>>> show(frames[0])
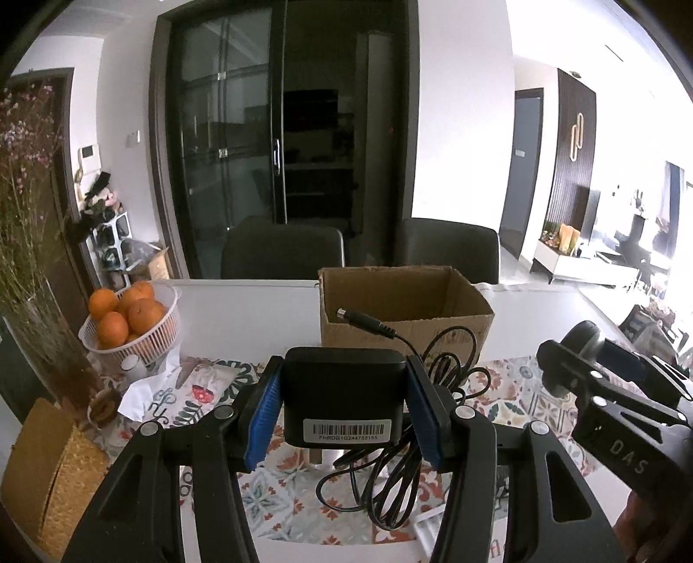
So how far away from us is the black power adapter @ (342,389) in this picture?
About 10.2cm

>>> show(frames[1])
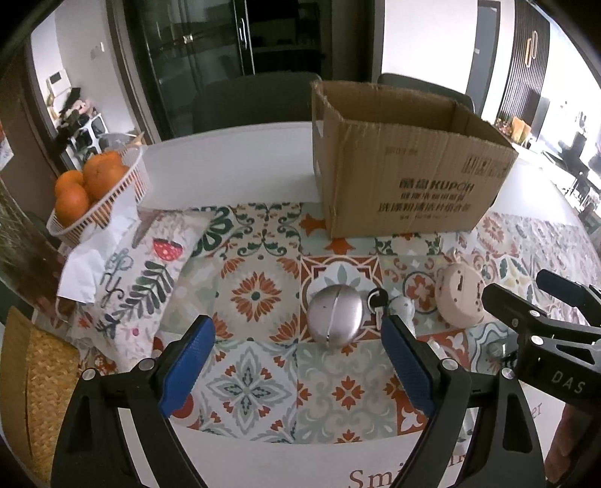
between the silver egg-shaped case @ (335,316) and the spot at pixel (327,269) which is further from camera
The spot at pixel (327,269)

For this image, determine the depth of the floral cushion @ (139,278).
About 19.5cm

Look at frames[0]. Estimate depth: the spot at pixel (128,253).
About 132.9cm

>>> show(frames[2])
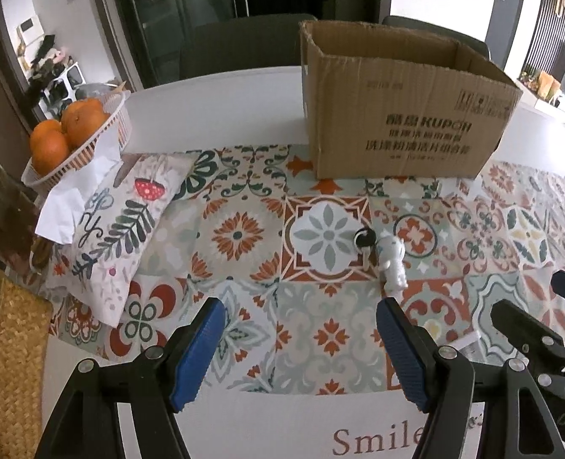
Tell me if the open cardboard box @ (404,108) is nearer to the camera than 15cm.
No

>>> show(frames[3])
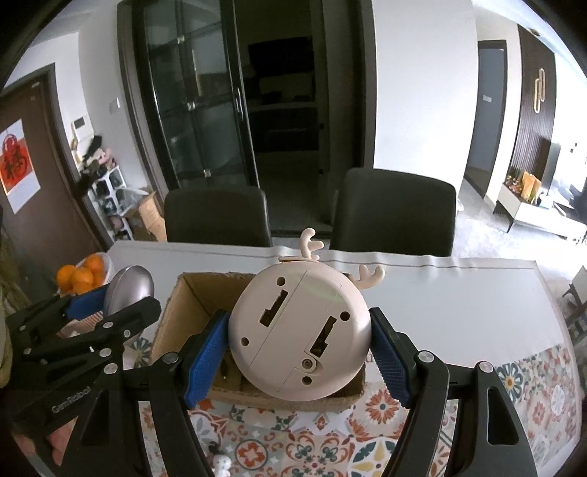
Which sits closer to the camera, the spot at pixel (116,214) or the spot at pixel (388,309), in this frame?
The spot at pixel (388,309)

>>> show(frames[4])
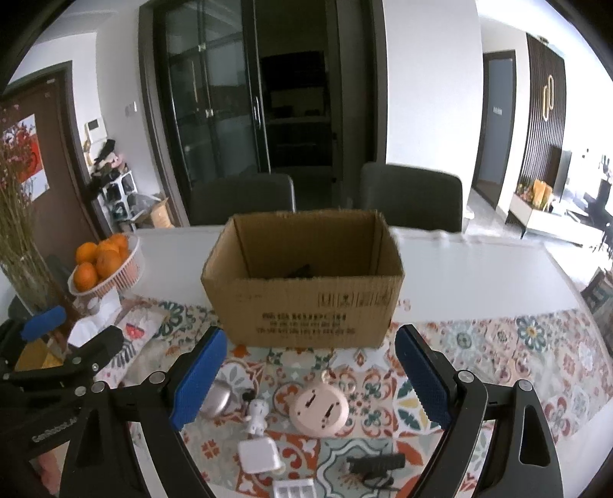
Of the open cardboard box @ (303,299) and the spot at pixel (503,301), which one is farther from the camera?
The spot at pixel (503,301)

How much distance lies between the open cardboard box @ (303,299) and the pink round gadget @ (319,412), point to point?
About 13.6cm

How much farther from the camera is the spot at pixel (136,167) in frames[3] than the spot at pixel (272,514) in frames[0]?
109.8cm

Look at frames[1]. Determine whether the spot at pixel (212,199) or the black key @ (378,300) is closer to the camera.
The black key @ (378,300)

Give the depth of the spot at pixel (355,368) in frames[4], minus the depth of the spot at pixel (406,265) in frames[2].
8.3cm

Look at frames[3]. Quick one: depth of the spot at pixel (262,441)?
About 24.0cm

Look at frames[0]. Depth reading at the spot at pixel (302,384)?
About 10.2cm

